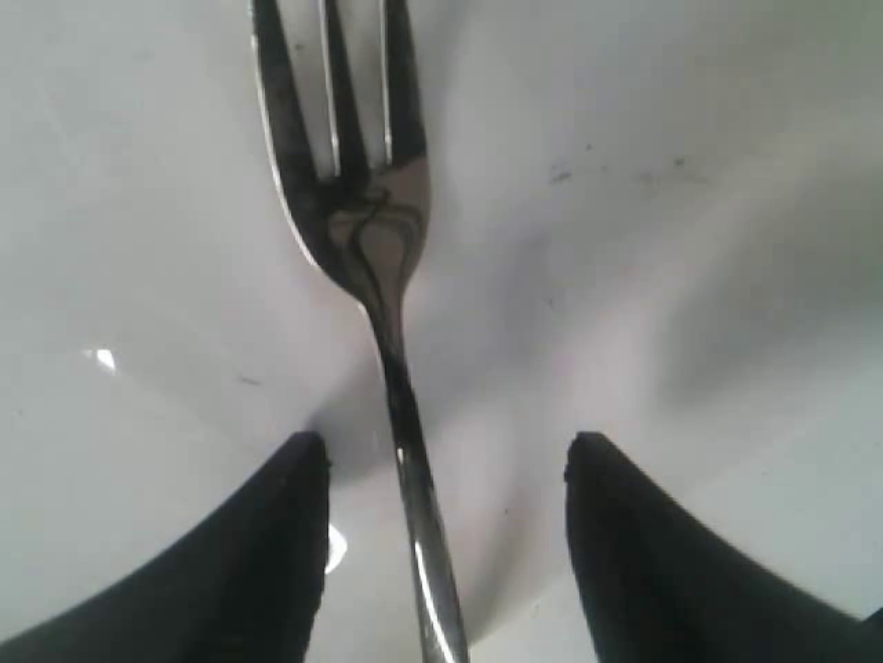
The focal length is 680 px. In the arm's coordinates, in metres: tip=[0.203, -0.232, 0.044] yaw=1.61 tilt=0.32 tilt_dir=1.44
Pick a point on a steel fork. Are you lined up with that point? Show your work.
Steel fork: pixel (366, 221)
Where the gripper would land: (437, 460)
Offset right in the image: about -0.011 m
Offset up in the image: about 0.045 m
Image right, in the arm's axes = (cos(yaw), sin(yaw)) = (cos(1.61), sin(1.61)) = (-0.039, 0.999)
Image up, in the arm's axes = (-sin(yaw), cos(yaw)) = (-0.999, -0.039)
Move = offset right * image right + offset up * image up = -0.011 * (-0.039, 0.999) + 0.045 * (-0.999, -0.039) = (-0.045, -0.013) m
Goal = tip + move = (0.203, -0.232) + (-0.045, -0.013) = (0.158, -0.245) m
Distance to move = sqrt((-0.045)^2 + (-0.013)^2) = 0.047 m
Lined up (within 0.02 m)? 0.047 >= 0.02, so no
